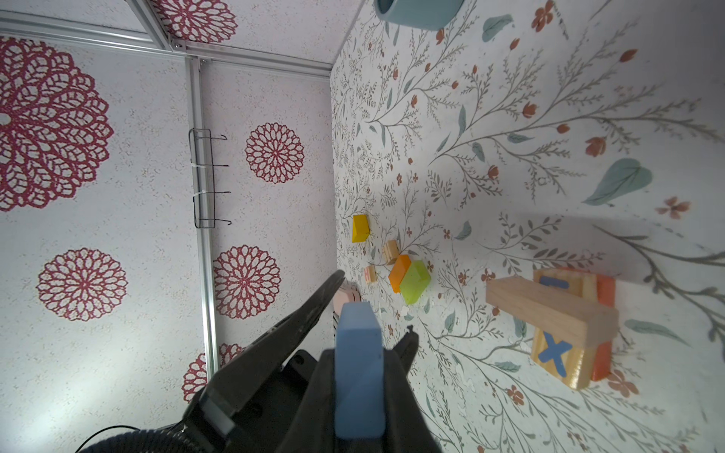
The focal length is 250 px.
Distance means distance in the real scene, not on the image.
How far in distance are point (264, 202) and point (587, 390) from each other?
0.758 metres

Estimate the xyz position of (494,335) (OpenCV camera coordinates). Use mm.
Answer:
(129, 104, 242)

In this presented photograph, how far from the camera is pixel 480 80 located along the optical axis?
0.242 m

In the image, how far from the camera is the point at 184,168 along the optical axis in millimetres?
686

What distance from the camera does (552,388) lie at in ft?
0.636

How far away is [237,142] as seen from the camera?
0.731m

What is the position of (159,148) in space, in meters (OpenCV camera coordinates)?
(-0.526, -0.177, 0.663)

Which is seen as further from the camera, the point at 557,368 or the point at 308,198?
the point at 308,198

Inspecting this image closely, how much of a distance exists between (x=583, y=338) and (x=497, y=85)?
19.6cm

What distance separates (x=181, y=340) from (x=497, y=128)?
34.61 inches

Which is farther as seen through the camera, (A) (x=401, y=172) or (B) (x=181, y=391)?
(B) (x=181, y=391)

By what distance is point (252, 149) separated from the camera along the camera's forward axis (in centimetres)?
74.6

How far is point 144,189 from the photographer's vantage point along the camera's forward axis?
0.657 metres

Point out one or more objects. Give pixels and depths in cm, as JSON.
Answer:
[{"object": "orange block", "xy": [399, 273], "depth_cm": 38.2}]

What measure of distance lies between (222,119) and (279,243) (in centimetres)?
36.8

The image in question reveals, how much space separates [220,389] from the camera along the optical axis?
0.404ft

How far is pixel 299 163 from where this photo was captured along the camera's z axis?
2.614 ft
